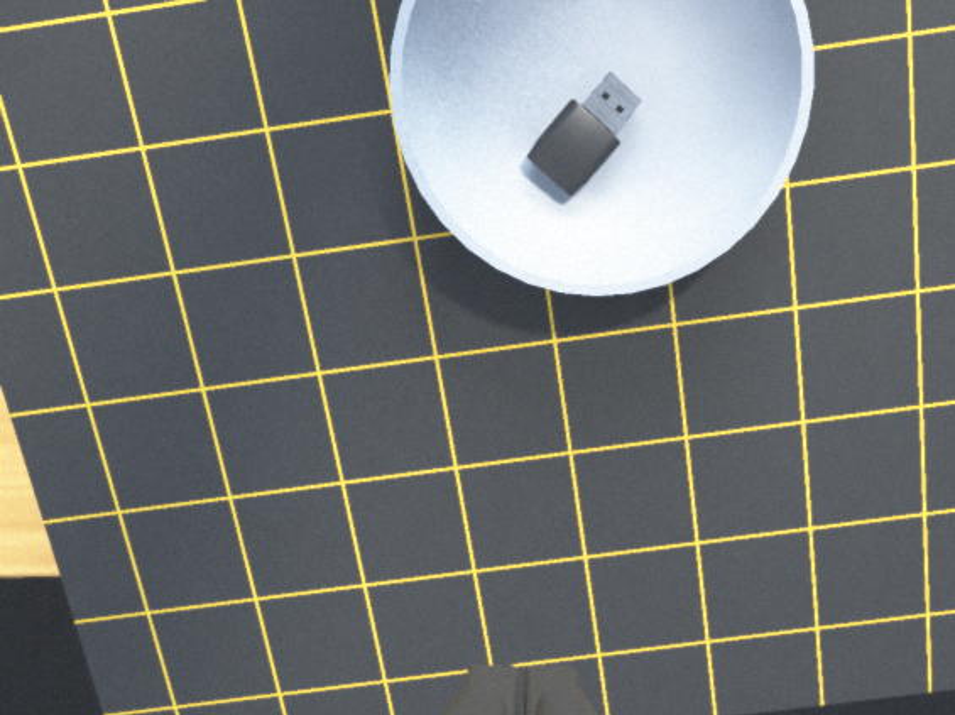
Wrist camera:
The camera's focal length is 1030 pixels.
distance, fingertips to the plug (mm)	191
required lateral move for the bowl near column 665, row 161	right
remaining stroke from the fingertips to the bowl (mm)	189
